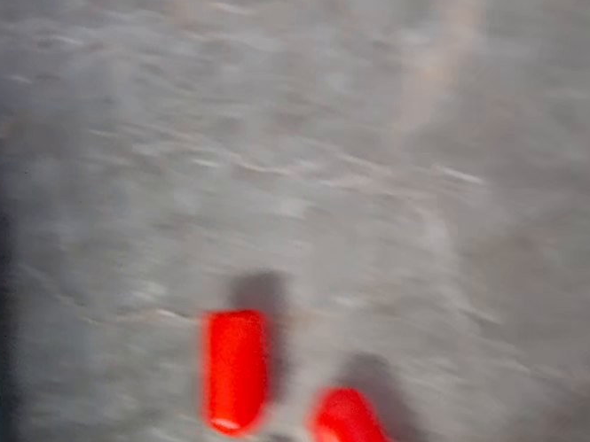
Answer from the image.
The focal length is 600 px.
The camera sees the spot at pixel (494, 235) at a depth of 103 millimetres.
The distance from the camera to the spot at pixel (422, 12) is 109 millimetres.
Relative to the camera, the spot at pixel (193, 224) sits at a depth of 129 millimetres.
Of the spot at pixel (41, 138) and the spot at pixel (365, 24), nearest the camera position is the spot at pixel (365, 24).
The segment joining the spot at pixel (41, 138) and the spot at pixel (193, 224) has a length of 38 millimetres.
Measured in 3D, the distance from the spot at pixel (494, 235) to the spot at pixel (297, 105) is 44 millimetres.
The distance from the spot at pixel (422, 12) to the spot at pixel (365, 24) is 11 millimetres.
Relative to the camera, the spot at pixel (547, 112) sits at a depth of 100 millimetres.
